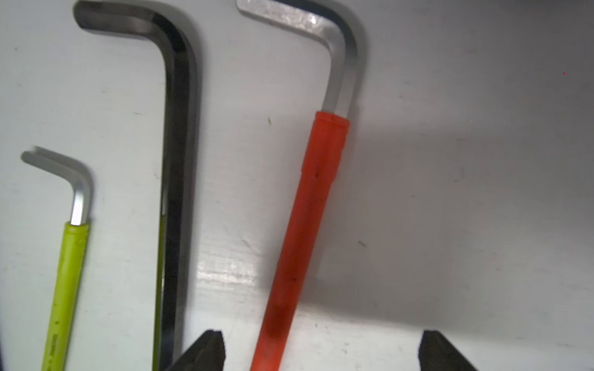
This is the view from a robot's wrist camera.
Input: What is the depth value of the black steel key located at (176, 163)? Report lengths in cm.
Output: 11.5
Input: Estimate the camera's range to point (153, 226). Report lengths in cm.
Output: 12.6
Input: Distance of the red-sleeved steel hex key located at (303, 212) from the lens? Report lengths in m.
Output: 0.106
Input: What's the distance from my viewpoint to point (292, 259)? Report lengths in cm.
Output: 11.0
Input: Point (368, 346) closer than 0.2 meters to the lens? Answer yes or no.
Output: yes
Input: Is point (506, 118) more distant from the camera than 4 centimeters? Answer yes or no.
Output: yes
